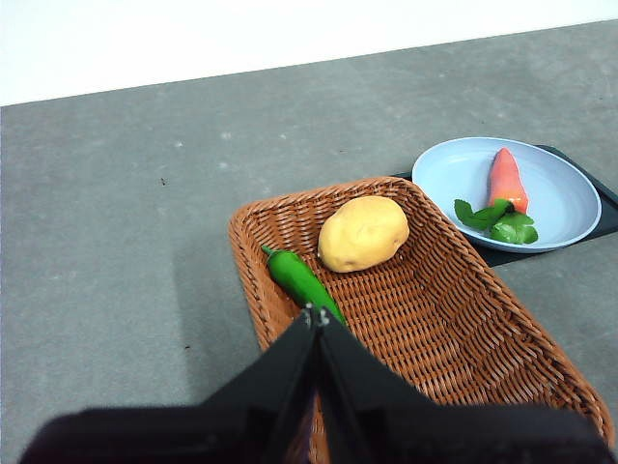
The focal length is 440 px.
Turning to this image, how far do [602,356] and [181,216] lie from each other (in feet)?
1.422

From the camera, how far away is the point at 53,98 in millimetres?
701

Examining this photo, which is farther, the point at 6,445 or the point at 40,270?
the point at 40,270

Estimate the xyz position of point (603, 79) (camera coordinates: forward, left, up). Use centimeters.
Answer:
(75.6, -49.3, 26.3)

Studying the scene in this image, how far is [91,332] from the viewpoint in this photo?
0.388 metres

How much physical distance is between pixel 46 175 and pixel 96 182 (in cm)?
6.7

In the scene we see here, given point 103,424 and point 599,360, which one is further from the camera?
point 599,360

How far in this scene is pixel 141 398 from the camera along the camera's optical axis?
0.344 metres

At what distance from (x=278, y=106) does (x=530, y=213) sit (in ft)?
1.292

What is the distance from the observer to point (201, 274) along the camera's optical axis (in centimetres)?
43.8

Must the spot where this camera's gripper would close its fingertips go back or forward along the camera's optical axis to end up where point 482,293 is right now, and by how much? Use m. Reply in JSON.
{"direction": "forward", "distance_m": 0.231}

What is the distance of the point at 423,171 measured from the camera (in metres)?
0.538

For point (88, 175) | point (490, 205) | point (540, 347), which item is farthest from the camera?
point (88, 175)

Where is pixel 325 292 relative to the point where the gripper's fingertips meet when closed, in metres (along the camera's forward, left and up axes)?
(0.246, -0.007, -0.021)

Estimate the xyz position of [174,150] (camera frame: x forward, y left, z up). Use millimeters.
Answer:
(596, 193, 112)

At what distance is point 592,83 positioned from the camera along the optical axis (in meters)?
0.746

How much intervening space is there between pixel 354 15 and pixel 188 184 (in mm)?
459

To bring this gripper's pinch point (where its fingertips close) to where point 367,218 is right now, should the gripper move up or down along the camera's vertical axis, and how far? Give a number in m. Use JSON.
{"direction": "up", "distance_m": 0.042}

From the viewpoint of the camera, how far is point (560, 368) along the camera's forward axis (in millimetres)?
298

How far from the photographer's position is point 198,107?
2.231ft

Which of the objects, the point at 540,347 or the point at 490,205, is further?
the point at 490,205

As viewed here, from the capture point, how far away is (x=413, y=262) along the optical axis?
1.394 ft

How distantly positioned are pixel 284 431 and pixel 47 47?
29.94 inches

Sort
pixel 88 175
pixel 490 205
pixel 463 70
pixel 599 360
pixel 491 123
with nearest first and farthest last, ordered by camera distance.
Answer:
pixel 599 360
pixel 490 205
pixel 88 175
pixel 491 123
pixel 463 70

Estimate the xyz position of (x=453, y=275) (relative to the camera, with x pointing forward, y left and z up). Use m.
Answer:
(0.382, -0.119, -0.038)

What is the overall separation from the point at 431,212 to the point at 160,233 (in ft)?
0.939

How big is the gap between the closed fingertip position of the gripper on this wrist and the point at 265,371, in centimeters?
3.5
